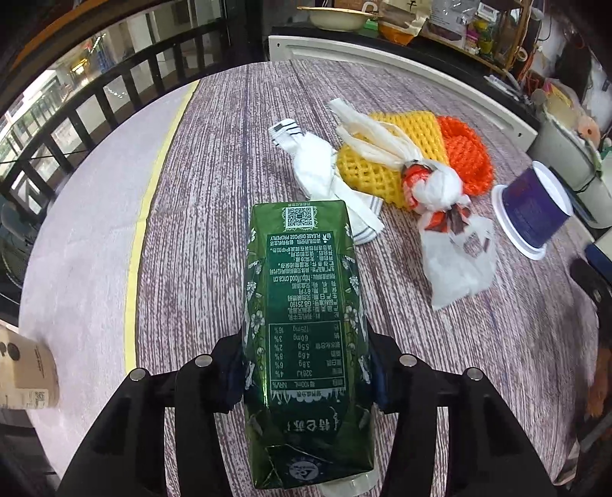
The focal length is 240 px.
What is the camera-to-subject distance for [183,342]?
0.120 metres

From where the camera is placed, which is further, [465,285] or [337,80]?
[337,80]

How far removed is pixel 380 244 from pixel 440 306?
5.8 cm

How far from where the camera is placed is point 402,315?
130 millimetres

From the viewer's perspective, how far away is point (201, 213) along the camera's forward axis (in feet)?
0.526

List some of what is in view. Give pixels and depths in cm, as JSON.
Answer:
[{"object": "table", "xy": [214, 184], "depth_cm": 17.4}, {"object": "green carton", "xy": [302, 337], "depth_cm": 7.8}, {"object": "white sock", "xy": [325, 176], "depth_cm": 13.9}]

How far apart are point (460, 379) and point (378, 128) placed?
0.155 m

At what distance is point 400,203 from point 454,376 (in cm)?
12.1

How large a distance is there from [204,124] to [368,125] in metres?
0.184

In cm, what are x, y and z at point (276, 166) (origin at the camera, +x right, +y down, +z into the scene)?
(-2.5, -7.5, 18.2)

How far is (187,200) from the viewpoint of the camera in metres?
0.167

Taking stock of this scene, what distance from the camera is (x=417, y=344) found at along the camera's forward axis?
0.122 meters

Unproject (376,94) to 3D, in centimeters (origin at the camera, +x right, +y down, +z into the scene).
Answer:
(9.5, -22.1, 25.4)

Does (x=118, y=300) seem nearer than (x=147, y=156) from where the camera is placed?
Yes

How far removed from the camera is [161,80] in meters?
0.702

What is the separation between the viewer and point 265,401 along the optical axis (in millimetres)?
70

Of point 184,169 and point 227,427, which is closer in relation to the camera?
point 227,427

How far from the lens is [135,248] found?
0.482ft
